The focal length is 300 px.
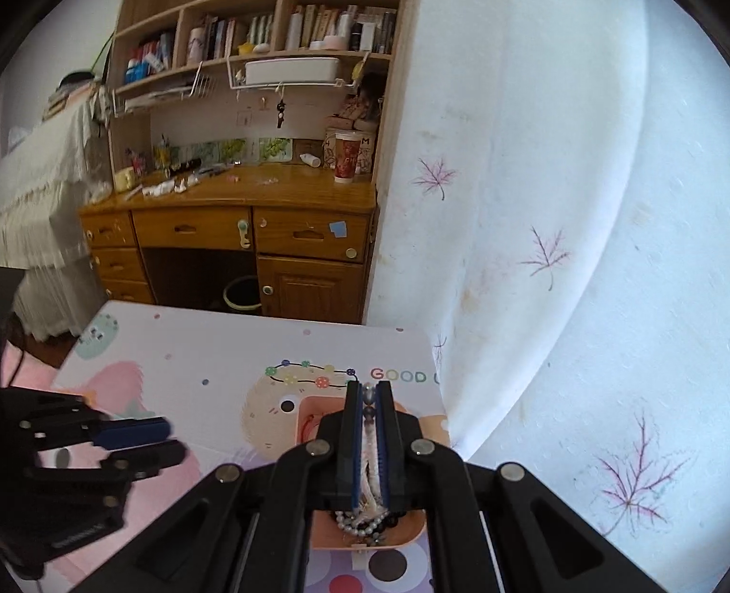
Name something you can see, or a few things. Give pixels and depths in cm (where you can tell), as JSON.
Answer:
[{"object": "tray", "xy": [414, 533], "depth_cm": 20.7}, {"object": "chain", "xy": [369, 395]}]

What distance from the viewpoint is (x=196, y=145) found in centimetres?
108.3

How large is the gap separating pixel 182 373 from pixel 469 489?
43.0 centimetres

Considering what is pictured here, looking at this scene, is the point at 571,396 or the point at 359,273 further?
the point at 359,273

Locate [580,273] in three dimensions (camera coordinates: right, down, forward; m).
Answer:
(0.193, -0.024, 0.211)

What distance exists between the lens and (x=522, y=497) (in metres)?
0.052

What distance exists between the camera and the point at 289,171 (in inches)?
39.42

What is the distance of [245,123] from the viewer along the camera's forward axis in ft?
3.458

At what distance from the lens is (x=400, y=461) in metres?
0.073

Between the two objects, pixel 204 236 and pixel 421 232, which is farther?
pixel 204 236

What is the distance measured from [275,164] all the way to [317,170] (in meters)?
0.203

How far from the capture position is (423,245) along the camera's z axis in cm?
45.0

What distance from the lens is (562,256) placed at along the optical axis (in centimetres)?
22.6

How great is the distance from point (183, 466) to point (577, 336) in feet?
1.304

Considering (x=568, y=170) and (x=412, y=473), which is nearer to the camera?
(x=412, y=473)

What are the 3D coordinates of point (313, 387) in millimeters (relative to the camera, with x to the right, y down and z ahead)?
(-71, 123, 381)

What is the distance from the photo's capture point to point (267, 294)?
939 millimetres

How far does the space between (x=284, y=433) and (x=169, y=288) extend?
1038 mm
